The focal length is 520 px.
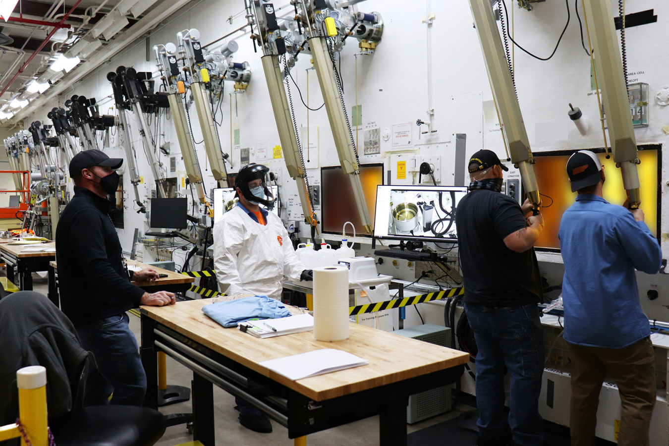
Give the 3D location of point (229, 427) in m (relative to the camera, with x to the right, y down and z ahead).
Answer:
(-0.66, 1.28, 3.24)

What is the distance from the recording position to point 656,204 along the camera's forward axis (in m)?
2.94

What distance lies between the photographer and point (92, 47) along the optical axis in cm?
929

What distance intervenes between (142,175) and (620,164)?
8337 mm

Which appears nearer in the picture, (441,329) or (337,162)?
(441,329)

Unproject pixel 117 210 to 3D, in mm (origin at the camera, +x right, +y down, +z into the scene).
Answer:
(-4428, -248, 10594)

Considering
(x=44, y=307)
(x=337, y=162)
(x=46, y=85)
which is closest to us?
(x=44, y=307)

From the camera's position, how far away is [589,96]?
3.20 meters

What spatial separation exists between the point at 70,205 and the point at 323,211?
9.99 ft

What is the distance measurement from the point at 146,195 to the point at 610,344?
831 cm

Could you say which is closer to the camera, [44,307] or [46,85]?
[44,307]

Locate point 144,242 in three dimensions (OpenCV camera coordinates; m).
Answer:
(-3.01, 0.30, 8.23)

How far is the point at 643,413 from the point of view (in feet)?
7.60

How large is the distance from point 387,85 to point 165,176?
198 inches

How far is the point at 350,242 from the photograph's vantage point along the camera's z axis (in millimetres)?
4957

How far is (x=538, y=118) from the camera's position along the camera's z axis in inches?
137

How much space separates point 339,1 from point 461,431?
3581 millimetres

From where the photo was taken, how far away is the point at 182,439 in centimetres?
308

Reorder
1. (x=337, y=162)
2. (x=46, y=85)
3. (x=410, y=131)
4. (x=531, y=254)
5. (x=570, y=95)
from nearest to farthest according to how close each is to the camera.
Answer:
1. (x=531, y=254)
2. (x=570, y=95)
3. (x=410, y=131)
4. (x=337, y=162)
5. (x=46, y=85)

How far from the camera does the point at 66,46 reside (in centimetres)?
956

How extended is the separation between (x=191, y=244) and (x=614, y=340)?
250 inches

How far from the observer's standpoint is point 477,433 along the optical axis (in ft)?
10.3

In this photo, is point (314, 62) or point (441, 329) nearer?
point (441, 329)
